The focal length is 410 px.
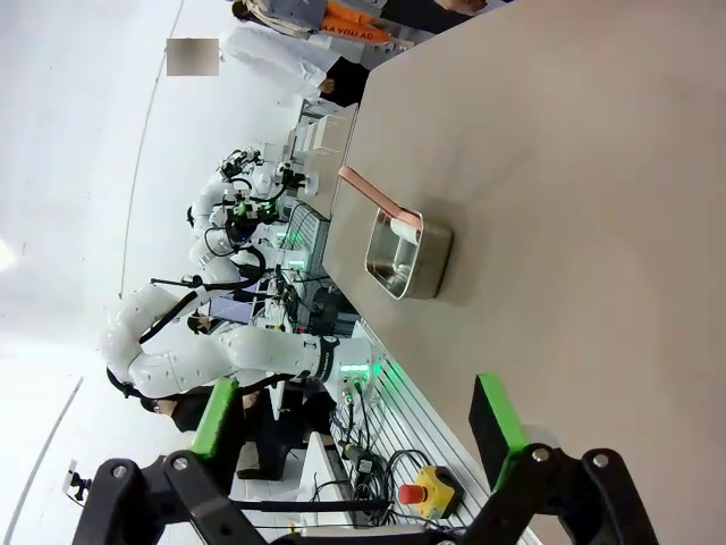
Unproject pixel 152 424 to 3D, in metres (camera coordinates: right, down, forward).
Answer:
(-1.942, 1.322, 3.281)

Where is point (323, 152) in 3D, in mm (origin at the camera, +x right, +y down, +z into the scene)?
(-230, -726, 2274)

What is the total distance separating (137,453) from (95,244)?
219.3 centimetres

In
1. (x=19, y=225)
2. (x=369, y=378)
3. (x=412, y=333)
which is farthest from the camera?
(x=19, y=225)

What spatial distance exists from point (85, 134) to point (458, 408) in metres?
4.37

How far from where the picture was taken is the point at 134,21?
308.2 cm

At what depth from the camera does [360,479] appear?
1.00 meters

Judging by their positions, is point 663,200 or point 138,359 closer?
point 663,200

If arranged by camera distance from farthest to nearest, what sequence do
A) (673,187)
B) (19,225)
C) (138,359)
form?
(19,225) → (138,359) → (673,187)

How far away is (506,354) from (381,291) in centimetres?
36.9

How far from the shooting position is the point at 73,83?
121.10 inches

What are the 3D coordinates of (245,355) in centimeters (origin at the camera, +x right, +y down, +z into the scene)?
(-28.4, 18.2, 94.8)

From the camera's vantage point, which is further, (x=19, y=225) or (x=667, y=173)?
(x=19, y=225)

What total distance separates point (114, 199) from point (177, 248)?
0.87 meters

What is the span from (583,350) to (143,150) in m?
4.25

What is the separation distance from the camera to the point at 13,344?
3.57 m

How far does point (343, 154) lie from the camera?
198.5 centimetres

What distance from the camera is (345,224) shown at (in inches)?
41.96

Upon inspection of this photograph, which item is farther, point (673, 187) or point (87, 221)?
point (87, 221)

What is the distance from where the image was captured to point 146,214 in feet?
12.43

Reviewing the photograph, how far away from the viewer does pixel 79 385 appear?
339.6cm

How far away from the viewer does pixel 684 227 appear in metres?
0.25

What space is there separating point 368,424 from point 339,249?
47.9 cm
